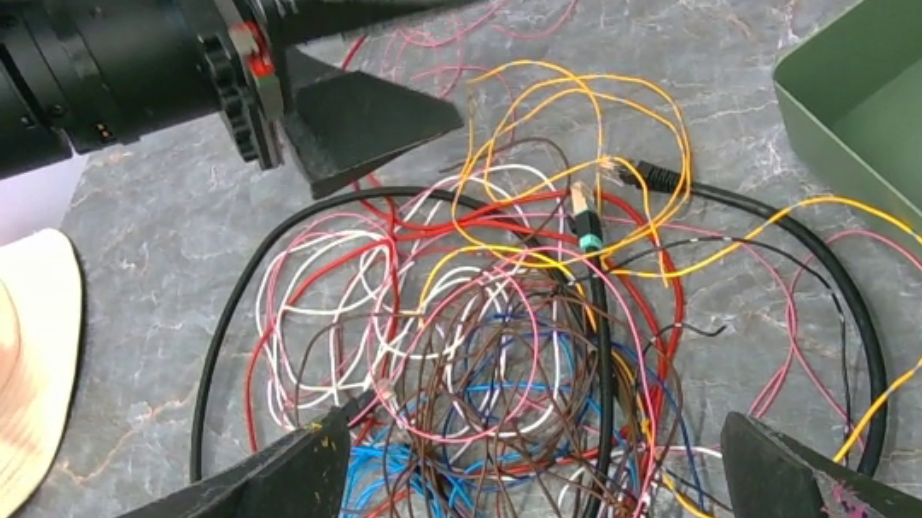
> Compared with panning right, does panning the camera left carry less or more chance of the black cylindrical motor housing blocking the middle of the view?
more
> Suppose the black cylindrical motor housing gets bumped leftward in the photo. Does that move it toward the centre?
no
